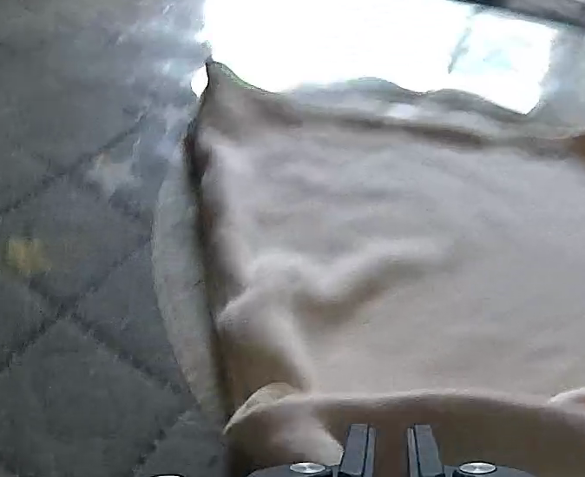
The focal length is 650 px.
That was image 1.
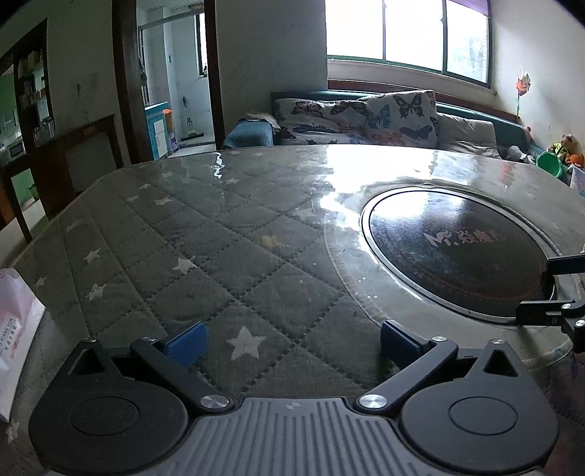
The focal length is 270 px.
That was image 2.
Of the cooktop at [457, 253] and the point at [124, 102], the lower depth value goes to the cooktop at [457, 253].
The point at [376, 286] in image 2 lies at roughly 8 inches from the camera.
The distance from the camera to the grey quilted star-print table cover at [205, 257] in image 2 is 9 inches.
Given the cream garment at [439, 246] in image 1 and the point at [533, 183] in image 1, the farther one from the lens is the point at [533, 183] in image 1.
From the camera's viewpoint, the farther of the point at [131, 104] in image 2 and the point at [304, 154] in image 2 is the point at [131, 104] in image 2.
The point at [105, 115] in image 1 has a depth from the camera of 13 inches.
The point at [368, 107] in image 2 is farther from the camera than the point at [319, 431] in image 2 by 58 inches.
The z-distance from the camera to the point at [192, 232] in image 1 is 11 inches.
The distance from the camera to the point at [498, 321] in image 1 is 10 inches.
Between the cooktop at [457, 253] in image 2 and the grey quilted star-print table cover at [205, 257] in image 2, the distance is 9 inches.
